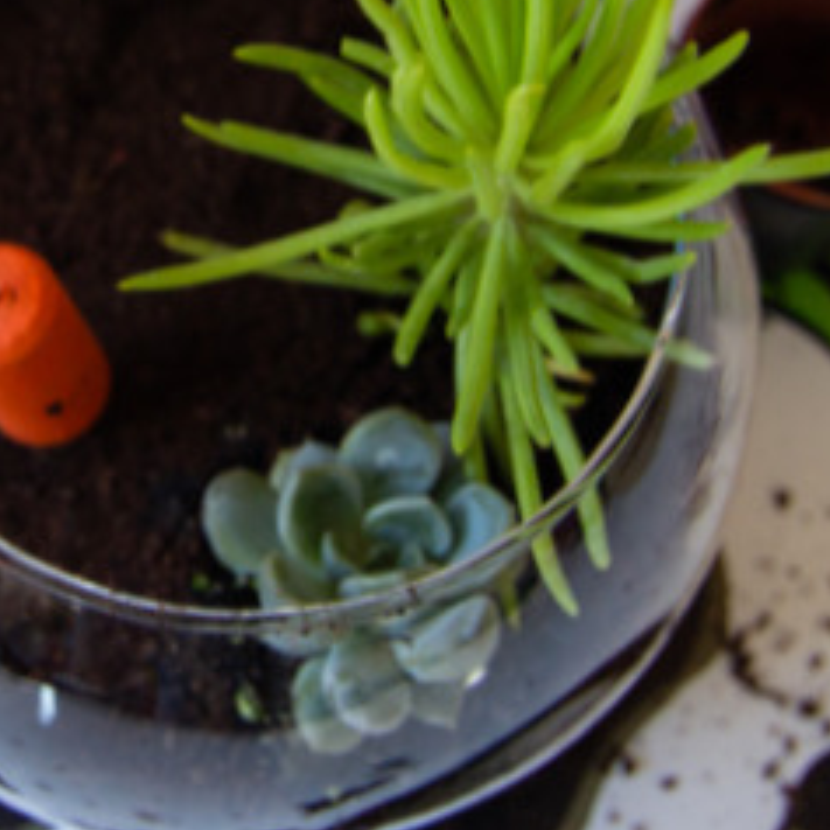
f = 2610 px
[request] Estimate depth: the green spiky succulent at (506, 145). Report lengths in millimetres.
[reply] around 437 mm
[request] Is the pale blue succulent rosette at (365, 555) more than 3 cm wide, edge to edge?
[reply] yes
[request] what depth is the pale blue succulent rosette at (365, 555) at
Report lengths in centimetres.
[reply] around 48 cm
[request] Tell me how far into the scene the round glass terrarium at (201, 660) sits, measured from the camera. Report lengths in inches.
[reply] around 18 in
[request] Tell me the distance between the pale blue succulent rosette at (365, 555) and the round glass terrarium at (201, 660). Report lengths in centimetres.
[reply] around 4 cm
